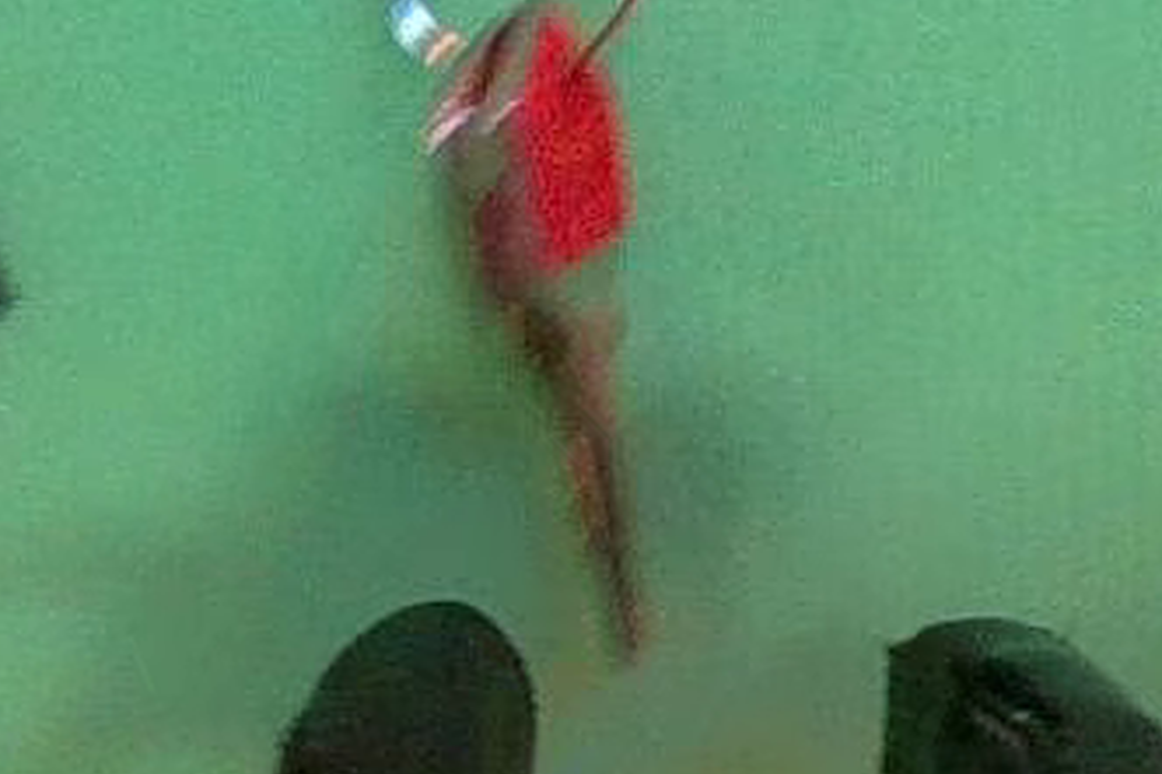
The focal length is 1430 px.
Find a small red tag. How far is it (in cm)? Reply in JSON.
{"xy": [568, 166], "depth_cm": 10.7}
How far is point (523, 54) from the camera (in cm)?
10.5
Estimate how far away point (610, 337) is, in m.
0.122
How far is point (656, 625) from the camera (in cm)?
13.3
